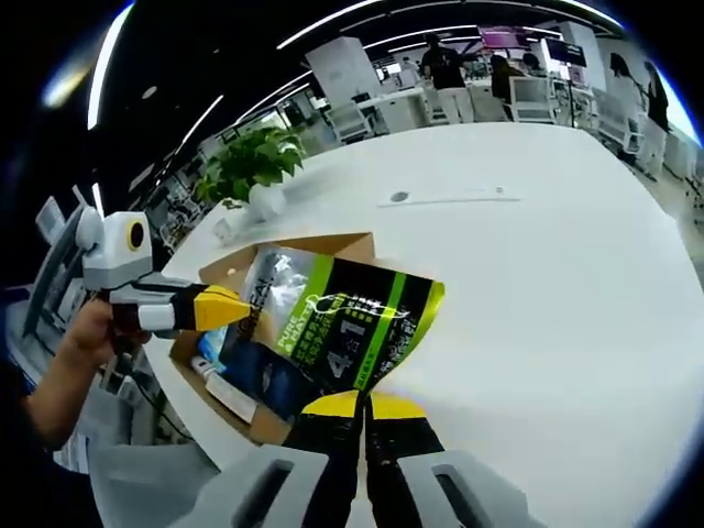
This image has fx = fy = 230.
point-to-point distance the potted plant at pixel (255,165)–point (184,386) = 597 mm
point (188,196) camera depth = 4292 mm
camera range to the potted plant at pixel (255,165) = 551 mm
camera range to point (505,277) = 260 mm
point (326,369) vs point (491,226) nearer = point (326,369)
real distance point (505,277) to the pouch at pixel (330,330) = 240 mm
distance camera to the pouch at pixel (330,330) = 140 mm
